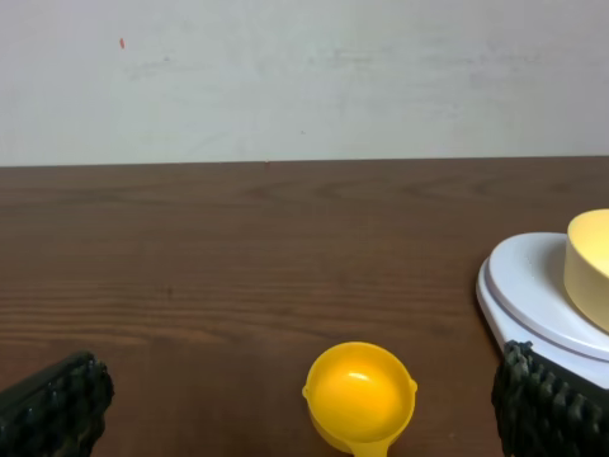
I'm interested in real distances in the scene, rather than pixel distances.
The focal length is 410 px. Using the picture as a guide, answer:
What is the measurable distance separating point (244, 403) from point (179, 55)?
44.7 centimetres

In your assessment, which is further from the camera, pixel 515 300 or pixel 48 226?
pixel 48 226

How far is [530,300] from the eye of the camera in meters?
0.301

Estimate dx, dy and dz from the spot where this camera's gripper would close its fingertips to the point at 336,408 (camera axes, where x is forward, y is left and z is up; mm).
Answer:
(167, -22, -80)

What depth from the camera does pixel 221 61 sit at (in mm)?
539

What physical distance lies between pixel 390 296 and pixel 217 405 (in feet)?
0.554

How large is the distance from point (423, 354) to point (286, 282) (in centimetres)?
13.5

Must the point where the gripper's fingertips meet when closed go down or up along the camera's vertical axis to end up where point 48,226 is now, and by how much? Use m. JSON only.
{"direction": "up", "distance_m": 0.036}

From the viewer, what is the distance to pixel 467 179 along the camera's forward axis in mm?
559

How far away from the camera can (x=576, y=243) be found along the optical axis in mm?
301

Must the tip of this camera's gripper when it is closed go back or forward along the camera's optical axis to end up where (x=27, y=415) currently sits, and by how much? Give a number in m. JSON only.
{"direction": "back", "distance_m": 0.025}

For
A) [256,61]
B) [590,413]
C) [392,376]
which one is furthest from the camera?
[256,61]

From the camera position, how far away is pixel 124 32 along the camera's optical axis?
51.7 cm

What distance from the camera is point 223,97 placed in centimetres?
56.2

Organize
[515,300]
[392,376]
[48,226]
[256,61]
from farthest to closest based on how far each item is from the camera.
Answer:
[256,61]
[48,226]
[515,300]
[392,376]

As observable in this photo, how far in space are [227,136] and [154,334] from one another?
344 mm

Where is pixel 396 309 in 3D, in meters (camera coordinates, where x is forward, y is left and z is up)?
(0.346, -0.077, -0.068)

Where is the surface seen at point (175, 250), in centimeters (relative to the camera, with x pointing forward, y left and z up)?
(41.9, 13.1, -2.3)

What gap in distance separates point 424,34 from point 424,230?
0.875 ft

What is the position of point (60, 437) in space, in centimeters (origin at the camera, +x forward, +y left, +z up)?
(8.0, 4.8, -4.1)

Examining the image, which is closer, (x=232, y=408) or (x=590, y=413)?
(x=590, y=413)

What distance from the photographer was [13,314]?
341mm

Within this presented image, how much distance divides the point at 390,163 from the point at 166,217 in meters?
0.325

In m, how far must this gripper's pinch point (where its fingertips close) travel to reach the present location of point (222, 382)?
0.210

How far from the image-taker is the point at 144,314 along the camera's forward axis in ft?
1.122

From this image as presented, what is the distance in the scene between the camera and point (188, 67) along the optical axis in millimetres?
541

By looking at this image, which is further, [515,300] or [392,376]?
[515,300]
